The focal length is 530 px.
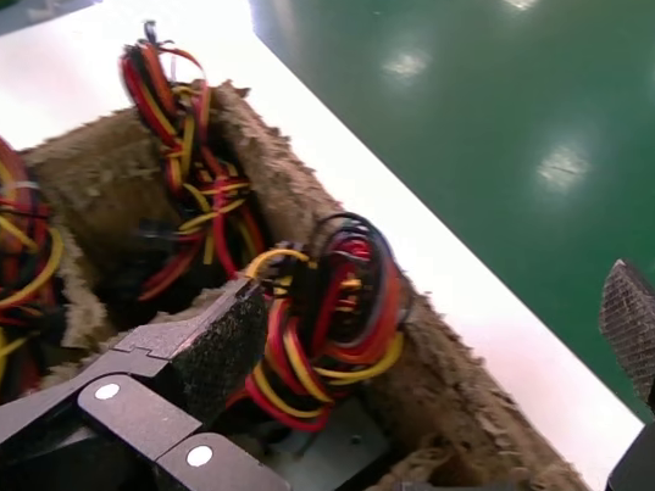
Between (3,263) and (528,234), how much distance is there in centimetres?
122.2

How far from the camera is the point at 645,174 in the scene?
4.304 feet

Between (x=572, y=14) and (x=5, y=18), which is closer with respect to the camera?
(x=5, y=18)

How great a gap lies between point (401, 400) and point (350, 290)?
0.202 feet

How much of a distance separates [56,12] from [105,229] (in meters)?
1.377

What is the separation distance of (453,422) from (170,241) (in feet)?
0.464

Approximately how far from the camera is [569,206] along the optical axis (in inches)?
51.29

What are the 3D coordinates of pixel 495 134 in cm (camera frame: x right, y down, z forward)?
(48.9, -32.3, 149.2)

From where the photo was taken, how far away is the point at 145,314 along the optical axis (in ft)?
0.869

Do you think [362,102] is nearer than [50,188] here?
No

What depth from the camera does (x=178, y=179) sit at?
0.245 metres

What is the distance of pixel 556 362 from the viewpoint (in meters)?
0.409

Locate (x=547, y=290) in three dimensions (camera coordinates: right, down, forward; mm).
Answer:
(510, 105, 1179)

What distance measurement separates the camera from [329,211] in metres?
0.208

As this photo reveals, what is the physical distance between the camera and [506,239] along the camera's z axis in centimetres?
127.8

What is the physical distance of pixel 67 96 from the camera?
731 millimetres

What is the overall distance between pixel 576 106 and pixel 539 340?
1.319 m

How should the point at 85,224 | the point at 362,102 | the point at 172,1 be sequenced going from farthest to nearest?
the point at 362,102 > the point at 172,1 > the point at 85,224

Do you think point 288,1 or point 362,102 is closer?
point 362,102

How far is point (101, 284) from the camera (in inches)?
10.45

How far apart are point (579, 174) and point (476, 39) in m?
0.690

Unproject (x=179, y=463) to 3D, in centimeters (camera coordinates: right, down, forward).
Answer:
(-2.1, 3.1, 7.9)

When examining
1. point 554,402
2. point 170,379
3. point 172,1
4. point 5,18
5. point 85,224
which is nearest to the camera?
point 170,379
